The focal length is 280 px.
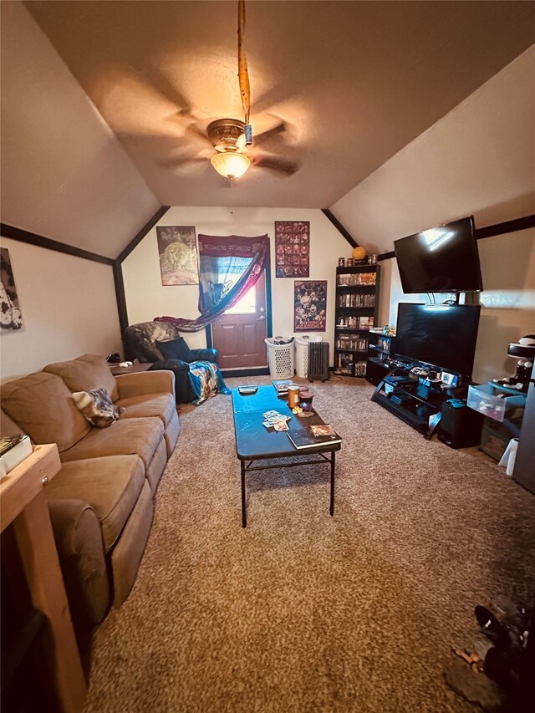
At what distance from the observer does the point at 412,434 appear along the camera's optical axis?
2.73m

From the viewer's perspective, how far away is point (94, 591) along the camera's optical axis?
45.1 inches

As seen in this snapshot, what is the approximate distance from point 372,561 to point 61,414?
2.04 metres

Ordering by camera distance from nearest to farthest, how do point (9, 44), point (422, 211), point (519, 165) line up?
point (9, 44)
point (519, 165)
point (422, 211)

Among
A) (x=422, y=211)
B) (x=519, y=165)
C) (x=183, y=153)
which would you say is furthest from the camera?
(x=422, y=211)

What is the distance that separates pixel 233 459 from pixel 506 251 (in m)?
3.06

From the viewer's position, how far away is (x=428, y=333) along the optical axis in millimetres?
2969

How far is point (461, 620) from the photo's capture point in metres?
1.20

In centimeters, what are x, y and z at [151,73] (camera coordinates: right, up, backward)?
(-70, 170, -166)

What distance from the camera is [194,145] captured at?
2.43 metres

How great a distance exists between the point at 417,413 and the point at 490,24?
2810 mm

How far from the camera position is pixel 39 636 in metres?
0.80

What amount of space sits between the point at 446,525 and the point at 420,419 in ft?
4.33

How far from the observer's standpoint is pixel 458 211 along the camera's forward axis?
2.74m

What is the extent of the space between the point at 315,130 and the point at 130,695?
11.4ft

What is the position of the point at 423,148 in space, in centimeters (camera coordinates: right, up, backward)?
(137, 183, -243)

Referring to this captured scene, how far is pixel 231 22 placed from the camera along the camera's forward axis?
137cm

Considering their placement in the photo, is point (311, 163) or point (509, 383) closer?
point (509, 383)

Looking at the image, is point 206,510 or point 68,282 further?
point 68,282

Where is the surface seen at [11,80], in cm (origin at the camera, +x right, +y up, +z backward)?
(-130, 140, -140)

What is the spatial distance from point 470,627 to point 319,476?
1083 mm

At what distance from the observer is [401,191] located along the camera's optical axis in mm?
3014

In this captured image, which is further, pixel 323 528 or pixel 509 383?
pixel 509 383
